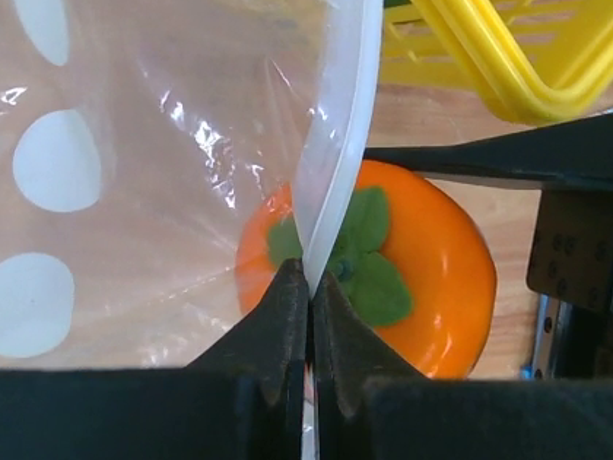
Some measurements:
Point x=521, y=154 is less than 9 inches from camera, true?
Yes
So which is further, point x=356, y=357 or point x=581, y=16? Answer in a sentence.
My answer is point x=581, y=16.
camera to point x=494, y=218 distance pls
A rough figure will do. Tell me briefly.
20 inches or so.
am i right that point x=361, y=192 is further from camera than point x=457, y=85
No
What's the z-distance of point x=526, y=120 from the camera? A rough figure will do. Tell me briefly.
Depth: 8 inches.
